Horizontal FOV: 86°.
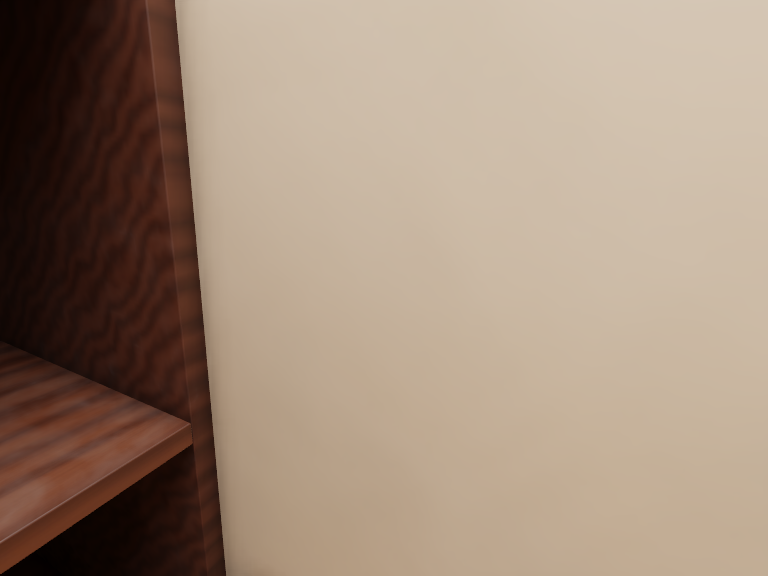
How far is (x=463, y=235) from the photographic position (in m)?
0.322

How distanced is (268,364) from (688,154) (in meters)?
0.406

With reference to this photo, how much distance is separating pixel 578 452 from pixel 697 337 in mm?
122

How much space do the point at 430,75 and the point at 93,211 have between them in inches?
16.21

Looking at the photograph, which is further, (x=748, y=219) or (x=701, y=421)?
(x=701, y=421)

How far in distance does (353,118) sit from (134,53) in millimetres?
228

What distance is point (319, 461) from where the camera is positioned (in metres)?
0.456

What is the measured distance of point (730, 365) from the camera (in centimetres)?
26.5

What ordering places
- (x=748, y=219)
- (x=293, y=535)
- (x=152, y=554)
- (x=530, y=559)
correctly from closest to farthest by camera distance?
(x=748, y=219), (x=530, y=559), (x=293, y=535), (x=152, y=554)

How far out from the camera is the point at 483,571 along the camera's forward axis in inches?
15.52

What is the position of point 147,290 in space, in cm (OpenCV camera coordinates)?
(-26.7, 0.3, 46.8)

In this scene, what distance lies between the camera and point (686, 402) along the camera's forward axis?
0.282m

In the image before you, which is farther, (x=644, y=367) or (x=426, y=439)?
(x=426, y=439)

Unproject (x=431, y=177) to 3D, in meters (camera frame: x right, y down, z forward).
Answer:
(0.037, -0.086, 0.321)

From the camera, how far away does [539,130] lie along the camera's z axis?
0.920ft

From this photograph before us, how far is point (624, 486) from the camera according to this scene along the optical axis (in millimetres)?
315

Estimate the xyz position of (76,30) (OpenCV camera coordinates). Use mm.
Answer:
(-307, -257, 414)

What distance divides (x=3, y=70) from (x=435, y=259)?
559 mm

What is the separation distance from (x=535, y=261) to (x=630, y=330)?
7.9 centimetres

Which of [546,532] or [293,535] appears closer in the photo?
[546,532]

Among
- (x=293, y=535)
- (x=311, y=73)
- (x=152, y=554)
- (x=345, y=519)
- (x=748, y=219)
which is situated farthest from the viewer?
(x=152, y=554)

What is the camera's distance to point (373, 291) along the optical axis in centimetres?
37.1

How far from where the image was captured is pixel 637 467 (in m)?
0.307
